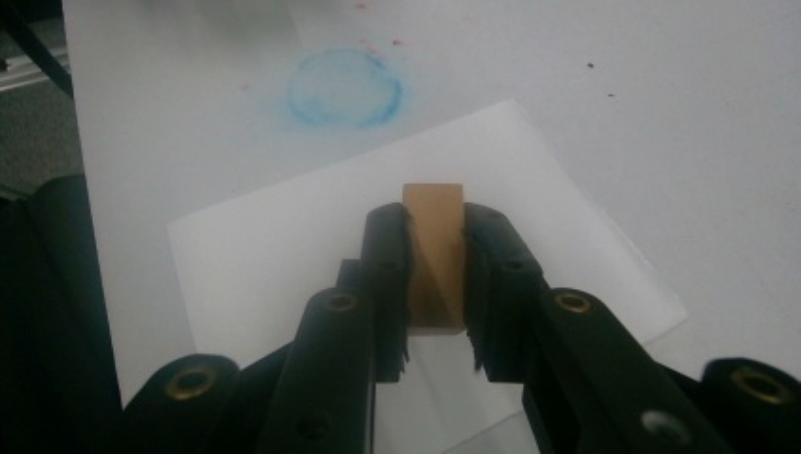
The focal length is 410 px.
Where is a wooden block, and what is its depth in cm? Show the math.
Pixel: (433, 256)
Edges: (433, 185), (438, 334)
Size in the image = √((438 - 433)² + (334 - 185)²) = 149 px
True size ≈ 3.7 cm
Depth = focal length · true size / size in the image = 410 · 3.7 / 149 = 10.2 cm
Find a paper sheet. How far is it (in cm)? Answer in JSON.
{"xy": [284, 275], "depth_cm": 14.1}
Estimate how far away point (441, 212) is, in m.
0.102
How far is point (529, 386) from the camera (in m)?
0.076
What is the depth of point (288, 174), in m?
0.157
